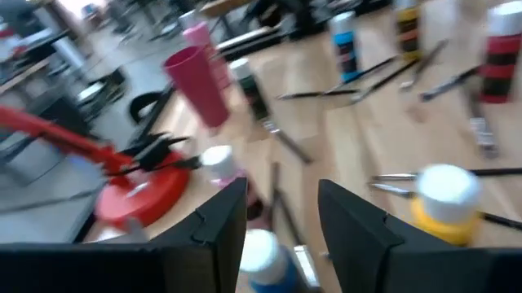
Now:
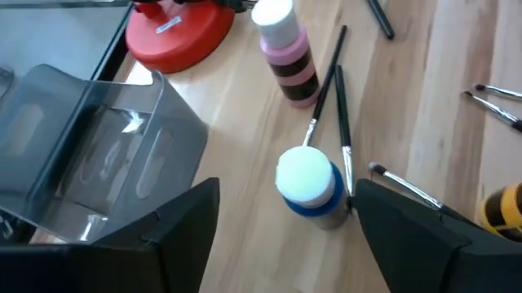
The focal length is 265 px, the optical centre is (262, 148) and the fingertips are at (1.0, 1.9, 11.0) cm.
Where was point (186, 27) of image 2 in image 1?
[153, 187]
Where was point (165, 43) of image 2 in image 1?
[134, 204]
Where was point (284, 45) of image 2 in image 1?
[230, 176]
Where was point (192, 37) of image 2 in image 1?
[158, 194]
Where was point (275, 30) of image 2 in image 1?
[221, 165]
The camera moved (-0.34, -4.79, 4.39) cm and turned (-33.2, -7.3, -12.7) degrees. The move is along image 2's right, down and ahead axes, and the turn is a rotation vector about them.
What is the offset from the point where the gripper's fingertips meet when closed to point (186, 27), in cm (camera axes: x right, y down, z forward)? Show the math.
Match in image 1: (153, 187)
Lens distortion: small, but there's too little parallax to triangulate reliably
Depth ≈ 30.1 cm
Right of the camera ≈ -8.7 cm
Down from the camera ≈ -13.9 cm
From the fingertips = (right, down, depth) - fingertips = (-8.7, -13.9, 30.1) - (1.0, 1.9, 11.0) = (-9.7, -15.8, 19.1) cm
Between the fingers? no
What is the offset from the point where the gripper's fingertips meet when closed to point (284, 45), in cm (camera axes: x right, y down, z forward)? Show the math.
Match in image 1: (230, 176)
Lens distortion: small
Without the rotation = (230, 176) rotated by (33.2, 7.3, 12.7) degrees = (276, 9)
Disparity in y = 9 - 45 = -36 px
Pixels from centre = 9 - 148 = -139 px
Depth = (focal length · move down - pixels from centre · move ahead) / disparity = (265 · (-4.79) - (-139) · 4.39) / (-36) = (-1269.35 - (-610.21)) / (-36) = -659.14 / (-36) = 18.3 cm
Right of the camera = (x - centre x) · depth / focal length = (284 - 262) · 18.3 / 265 = 1.5 cm
Down from the camera = (y - centre y) · depth / focal length = (45 - 148) · 18.3 / 265 = -7.1 cm
From the fingertips = (right, down, depth) - fingertips = (1.5, -7.1, 18.3) - (1.0, 1.9, 11.0) = (0.5, -9.0, 7.3) cm
Between the fingers? no
